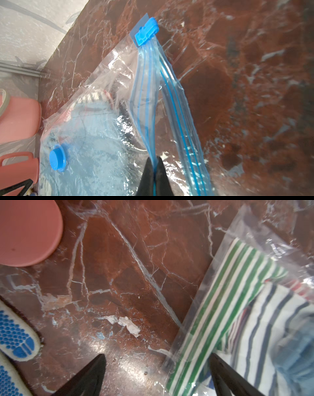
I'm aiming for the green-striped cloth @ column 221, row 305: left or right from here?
right
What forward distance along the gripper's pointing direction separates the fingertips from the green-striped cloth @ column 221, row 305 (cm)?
6.3 cm
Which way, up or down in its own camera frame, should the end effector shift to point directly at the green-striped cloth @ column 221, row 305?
up
